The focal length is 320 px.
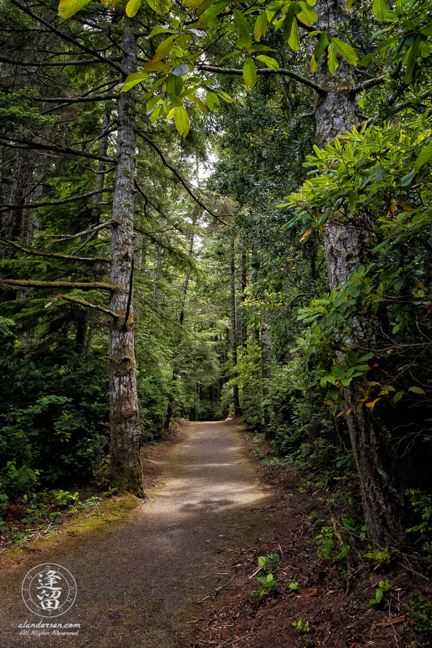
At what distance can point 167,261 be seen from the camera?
9648mm

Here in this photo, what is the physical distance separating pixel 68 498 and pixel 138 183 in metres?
8.18

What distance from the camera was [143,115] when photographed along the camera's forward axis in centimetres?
899

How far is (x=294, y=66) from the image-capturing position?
6.08 metres

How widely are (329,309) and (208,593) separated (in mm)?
3342

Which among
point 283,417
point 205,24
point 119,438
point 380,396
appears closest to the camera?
point 205,24

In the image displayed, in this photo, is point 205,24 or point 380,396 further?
point 380,396

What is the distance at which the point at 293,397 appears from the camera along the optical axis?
7.29 meters

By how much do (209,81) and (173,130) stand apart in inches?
352

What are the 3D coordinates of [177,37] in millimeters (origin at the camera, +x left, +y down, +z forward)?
(137, -1017, 1151)

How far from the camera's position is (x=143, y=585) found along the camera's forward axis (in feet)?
11.9

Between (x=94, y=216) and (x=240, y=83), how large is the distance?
5.29 m

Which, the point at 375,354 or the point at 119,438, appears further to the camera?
the point at 119,438

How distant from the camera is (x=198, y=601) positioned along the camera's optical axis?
3.33 meters

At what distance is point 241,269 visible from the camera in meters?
16.8

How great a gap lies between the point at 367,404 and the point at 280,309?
3.88 meters

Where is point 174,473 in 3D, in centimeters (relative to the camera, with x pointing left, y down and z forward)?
(112, 409, 887)

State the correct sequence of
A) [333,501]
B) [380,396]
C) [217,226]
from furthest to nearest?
1. [217,226]
2. [333,501]
3. [380,396]

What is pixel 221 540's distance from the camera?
4.75 m

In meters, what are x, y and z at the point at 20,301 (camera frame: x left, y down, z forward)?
(4.37, -0.50, 7.25)

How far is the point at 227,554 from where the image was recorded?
432cm

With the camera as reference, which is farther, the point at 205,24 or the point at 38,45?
the point at 38,45

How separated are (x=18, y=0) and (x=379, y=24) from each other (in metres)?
6.96
